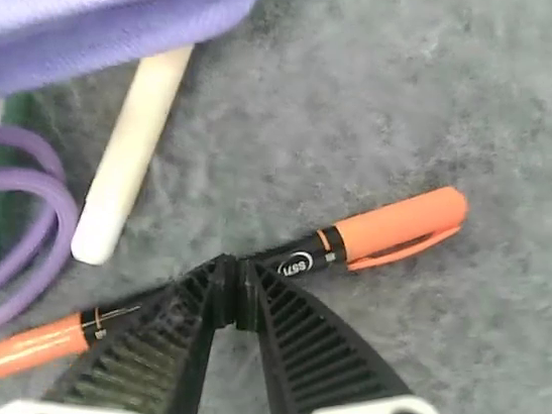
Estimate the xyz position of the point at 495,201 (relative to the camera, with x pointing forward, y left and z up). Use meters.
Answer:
(0.157, -0.076, 0.002)

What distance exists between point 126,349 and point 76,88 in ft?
0.283

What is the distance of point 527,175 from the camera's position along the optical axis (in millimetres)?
160

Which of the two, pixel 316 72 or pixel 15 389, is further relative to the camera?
pixel 316 72

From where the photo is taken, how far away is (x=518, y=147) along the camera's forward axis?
16.1 centimetres

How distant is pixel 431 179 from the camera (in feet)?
0.507

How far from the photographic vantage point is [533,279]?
6.17 inches

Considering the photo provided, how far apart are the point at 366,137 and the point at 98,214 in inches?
3.47

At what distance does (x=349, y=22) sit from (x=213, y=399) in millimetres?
130

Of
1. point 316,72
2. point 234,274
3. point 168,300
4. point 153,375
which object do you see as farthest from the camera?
point 316,72

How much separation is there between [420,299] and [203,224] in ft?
0.244

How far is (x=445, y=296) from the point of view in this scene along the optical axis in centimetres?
15.1

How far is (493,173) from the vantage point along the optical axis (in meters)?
0.158

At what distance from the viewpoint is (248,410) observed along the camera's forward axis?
138 millimetres

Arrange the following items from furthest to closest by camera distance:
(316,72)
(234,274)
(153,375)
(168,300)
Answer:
(316,72) > (234,274) > (168,300) > (153,375)

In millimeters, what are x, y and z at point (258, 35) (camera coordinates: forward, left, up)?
(150, 6, 57)

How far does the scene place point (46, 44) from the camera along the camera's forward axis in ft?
0.359

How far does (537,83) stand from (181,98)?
127 millimetres

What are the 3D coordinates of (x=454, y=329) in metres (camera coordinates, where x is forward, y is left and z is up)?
(0.150, -0.058, -0.040)

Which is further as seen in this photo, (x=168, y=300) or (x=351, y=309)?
(x=351, y=309)

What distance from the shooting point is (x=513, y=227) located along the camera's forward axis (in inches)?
6.20

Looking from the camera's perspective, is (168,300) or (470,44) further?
(470,44)
